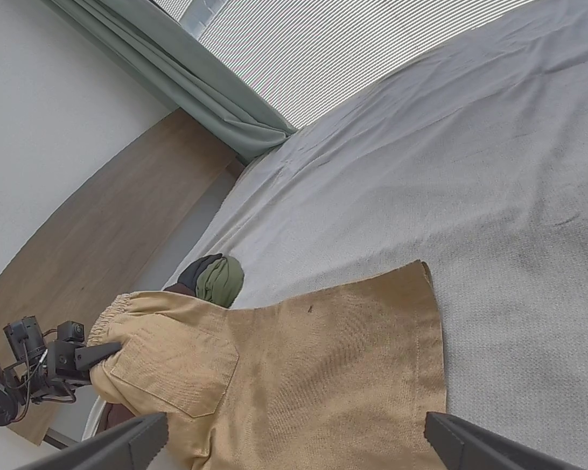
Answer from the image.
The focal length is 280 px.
Roughly how far is point [139, 201] from point [528, 185] in the actual scene?
Somewhere around 1185 mm.

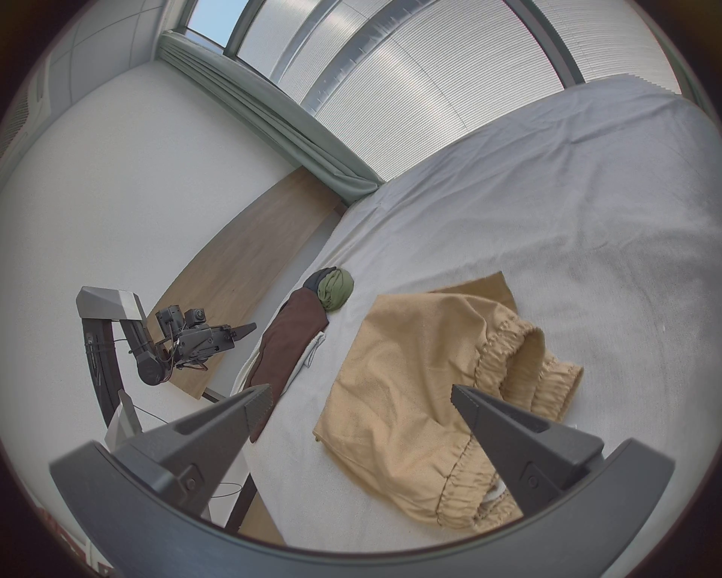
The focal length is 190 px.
Roughly how far is point [316, 432] from point [256, 120] in the actual scene?
Somewhere around 1619 mm.

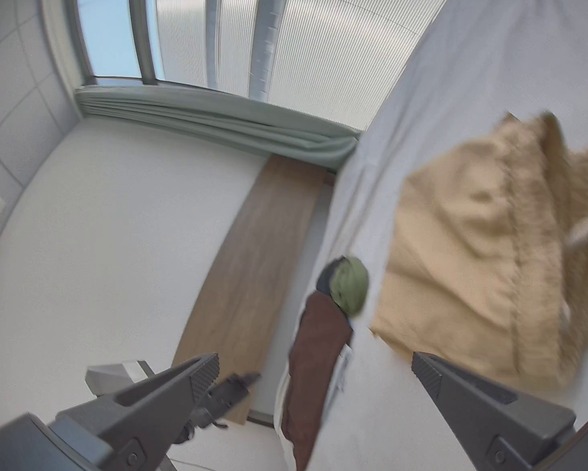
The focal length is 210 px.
Roughly how far is point [239, 169] from point [362, 177] in the actual scene?
Somewhere around 884 mm.

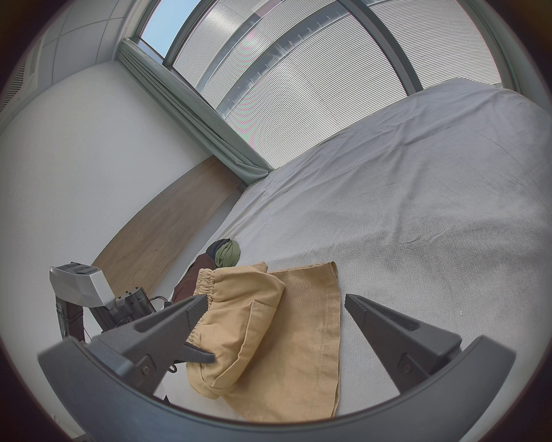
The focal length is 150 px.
Roughly how far is point [201, 339] from point [182, 196] in the actual scene?
Somewhere around 1107 mm.

